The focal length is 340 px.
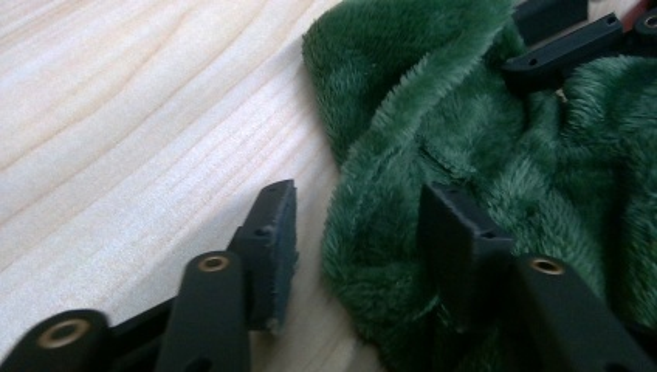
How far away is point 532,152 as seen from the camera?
11.5 centimetres

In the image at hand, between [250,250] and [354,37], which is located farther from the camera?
[354,37]

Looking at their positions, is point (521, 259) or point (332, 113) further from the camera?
point (332, 113)

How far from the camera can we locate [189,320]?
0.053 metres

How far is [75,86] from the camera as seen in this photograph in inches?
4.47

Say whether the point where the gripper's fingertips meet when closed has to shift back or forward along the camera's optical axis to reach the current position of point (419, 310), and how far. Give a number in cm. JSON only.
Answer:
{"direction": "back", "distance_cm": 2.6}

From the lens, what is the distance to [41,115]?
0.108m

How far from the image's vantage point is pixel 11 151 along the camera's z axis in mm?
102

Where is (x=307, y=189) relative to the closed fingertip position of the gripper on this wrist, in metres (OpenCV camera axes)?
(-0.017, -0.006, 0.007)

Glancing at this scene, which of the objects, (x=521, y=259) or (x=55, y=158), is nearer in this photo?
(x=521, y=259)

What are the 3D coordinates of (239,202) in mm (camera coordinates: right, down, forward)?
(-30, 5, 113)

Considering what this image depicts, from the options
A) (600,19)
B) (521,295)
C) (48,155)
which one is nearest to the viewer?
(521,295)

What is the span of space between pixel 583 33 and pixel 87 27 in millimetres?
187

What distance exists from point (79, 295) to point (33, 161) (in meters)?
0.044

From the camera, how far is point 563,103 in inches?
5.33

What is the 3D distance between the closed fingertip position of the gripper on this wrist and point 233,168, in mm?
45

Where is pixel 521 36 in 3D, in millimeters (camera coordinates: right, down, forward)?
(85, -66, 147)

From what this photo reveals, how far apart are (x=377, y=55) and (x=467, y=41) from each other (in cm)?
3.0

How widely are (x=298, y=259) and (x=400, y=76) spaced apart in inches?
2.79

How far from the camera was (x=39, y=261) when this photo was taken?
0.308 ft

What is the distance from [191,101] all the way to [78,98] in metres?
0.036

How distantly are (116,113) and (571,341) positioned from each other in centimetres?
13.4

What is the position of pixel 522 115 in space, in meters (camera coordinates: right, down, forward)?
(0.077, -0.028, 0.133)

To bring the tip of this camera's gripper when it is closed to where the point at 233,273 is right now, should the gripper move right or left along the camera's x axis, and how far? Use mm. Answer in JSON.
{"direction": "left", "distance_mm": 28}

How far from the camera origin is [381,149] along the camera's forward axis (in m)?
0.096

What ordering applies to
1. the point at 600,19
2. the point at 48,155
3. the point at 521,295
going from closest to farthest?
the point at 521,295
the point at 48,155
the point at 600,19

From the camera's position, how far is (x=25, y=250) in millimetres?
94
